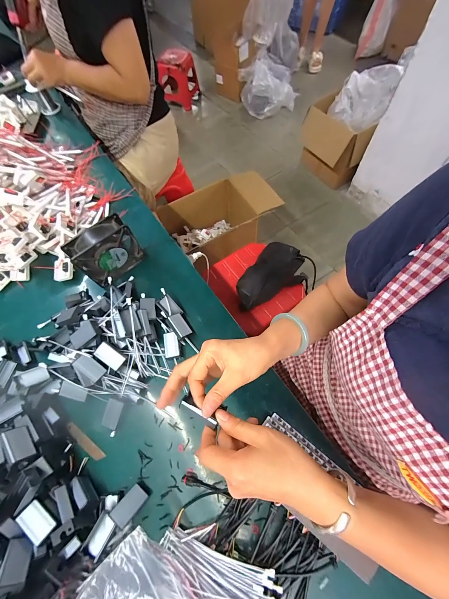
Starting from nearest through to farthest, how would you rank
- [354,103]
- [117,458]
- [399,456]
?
[399,456] < [117,458] < [354,103]

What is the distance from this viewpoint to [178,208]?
1190 mm

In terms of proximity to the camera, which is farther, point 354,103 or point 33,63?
point 354,103

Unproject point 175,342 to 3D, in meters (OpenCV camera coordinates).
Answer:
(-0.094, 0.087, 0.442)

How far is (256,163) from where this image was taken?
1698 mm

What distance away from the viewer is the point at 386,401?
0.22 meters

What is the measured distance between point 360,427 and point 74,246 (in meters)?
0.56

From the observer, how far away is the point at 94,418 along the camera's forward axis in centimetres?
41.4

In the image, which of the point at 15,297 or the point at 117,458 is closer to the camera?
the point at 117,458

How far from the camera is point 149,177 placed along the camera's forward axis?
987 mm

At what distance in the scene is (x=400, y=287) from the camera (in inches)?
8.57

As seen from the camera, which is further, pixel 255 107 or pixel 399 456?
pixel 255 107

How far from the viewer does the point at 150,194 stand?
3.310ft

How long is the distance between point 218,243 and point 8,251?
0.63 m

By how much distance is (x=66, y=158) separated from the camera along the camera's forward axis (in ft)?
2.37

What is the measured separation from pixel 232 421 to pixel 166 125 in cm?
106.6

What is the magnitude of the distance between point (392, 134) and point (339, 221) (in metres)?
0.45

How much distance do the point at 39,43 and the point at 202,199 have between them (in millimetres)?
690

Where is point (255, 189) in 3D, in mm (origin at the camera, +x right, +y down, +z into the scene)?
(150, -513, 1162)

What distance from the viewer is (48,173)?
24.77 inches

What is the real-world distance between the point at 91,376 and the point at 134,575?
0.887 feet

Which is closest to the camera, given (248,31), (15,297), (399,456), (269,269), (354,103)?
(399,456)

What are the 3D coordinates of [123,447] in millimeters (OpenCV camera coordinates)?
(-175, 261, 386)
